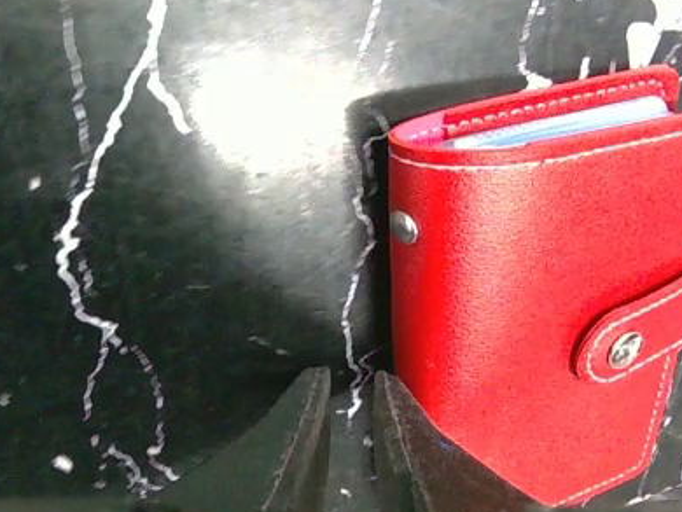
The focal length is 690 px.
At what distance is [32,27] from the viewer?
100 mm

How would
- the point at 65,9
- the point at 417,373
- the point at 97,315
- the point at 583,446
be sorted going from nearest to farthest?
1. the point at 65,9
2. the point at 97,315
3. the point at 417,373
4. the point at 583,446

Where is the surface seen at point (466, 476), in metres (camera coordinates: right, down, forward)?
(0.016, 0.028, 0.085)

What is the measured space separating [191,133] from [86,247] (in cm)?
2.6

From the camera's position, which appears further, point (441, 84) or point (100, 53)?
point (441, 84)

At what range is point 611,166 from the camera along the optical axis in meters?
0.128

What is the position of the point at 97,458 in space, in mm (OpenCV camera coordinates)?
(-48, 40, 134)

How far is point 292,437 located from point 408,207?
0.047 meters

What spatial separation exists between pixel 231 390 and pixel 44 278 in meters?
0.044

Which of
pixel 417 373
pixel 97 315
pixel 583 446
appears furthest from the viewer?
pixel 583 446

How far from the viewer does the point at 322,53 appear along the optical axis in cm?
11.9

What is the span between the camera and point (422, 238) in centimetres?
12.5

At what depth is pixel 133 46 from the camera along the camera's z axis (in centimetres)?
10.6

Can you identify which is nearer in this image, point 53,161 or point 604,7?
point 53,161

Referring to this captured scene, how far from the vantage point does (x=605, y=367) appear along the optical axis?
0.499ft

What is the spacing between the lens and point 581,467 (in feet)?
0.565

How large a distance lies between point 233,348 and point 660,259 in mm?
93

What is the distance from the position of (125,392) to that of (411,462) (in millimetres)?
65

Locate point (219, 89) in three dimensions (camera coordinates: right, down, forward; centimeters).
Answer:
(-2.0, -2.7, 11.4)

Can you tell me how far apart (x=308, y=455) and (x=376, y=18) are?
2.92 inches

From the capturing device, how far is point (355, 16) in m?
0.119

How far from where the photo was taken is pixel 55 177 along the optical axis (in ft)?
0.358

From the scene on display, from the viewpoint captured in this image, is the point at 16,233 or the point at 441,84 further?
the point at 441,84
